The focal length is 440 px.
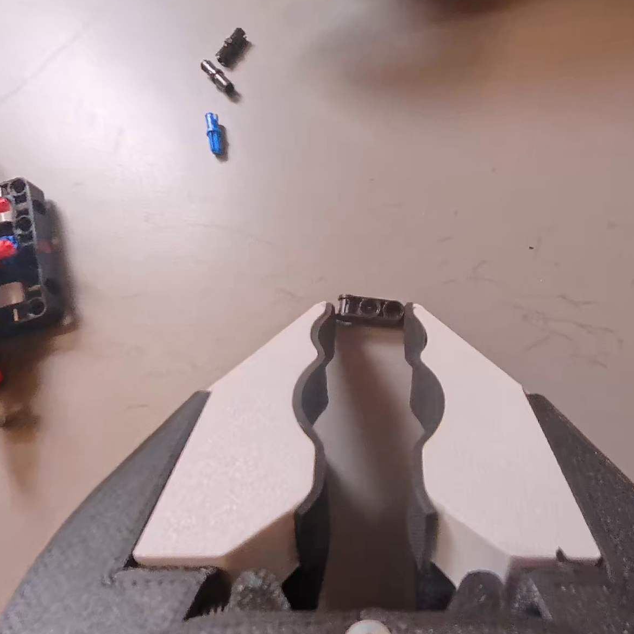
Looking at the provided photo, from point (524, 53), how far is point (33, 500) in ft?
0.812

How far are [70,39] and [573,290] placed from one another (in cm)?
23.1

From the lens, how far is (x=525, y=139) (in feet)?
0.551

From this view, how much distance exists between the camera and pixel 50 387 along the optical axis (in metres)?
0.165

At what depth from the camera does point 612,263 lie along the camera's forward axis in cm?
14.8

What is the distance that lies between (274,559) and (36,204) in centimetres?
16.7

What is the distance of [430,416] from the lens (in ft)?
0.325

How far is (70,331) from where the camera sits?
0.171 metres

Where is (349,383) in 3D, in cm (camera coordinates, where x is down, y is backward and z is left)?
(2.4, -15.0, -1.3)

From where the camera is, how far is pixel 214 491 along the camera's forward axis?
0.241 ft

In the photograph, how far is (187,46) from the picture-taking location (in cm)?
20.3

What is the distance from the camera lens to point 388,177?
0.563ft

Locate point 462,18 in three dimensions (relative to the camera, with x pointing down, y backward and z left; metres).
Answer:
(-0.124, -0.188, -0.063)

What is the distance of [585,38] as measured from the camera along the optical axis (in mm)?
177

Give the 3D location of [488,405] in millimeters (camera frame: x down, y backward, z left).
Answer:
(19, -86, -36)
